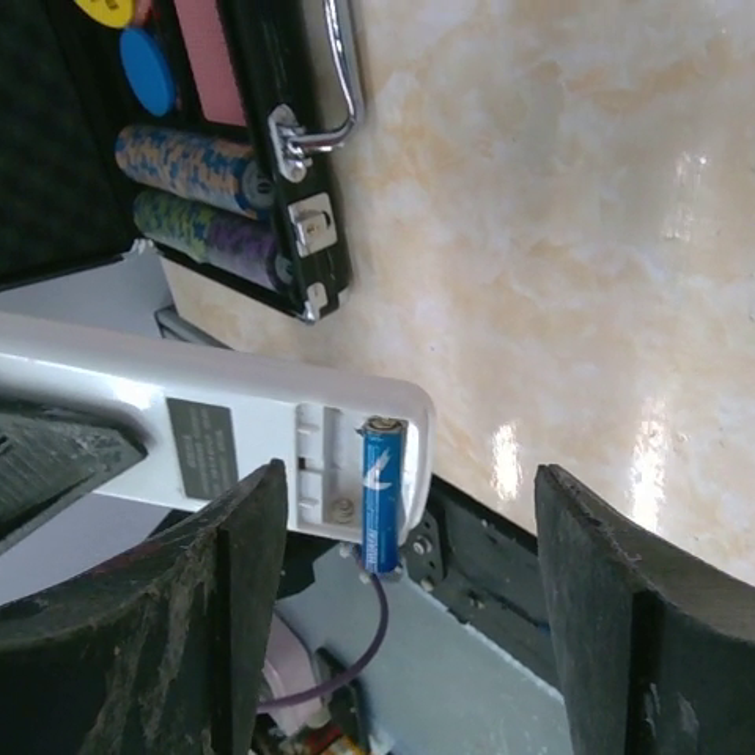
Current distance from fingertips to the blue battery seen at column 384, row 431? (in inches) The gap is 1.0 in.
